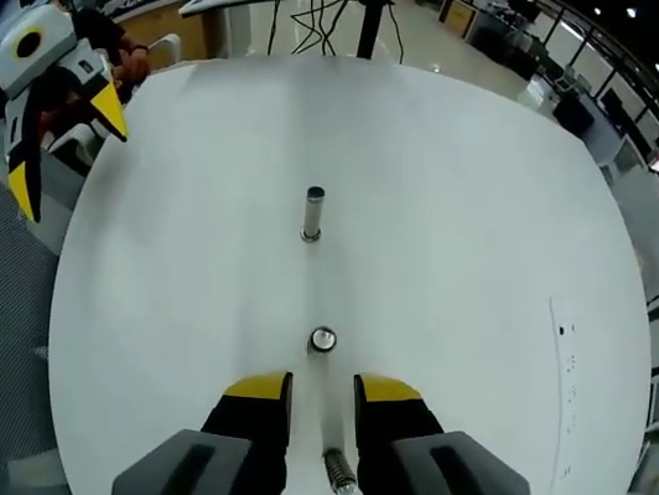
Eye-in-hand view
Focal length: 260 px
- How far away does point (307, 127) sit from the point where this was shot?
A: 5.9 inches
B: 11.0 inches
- B
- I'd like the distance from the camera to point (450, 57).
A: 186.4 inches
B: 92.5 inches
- B
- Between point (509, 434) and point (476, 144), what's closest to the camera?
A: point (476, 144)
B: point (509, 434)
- B
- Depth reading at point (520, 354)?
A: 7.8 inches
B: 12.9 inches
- A
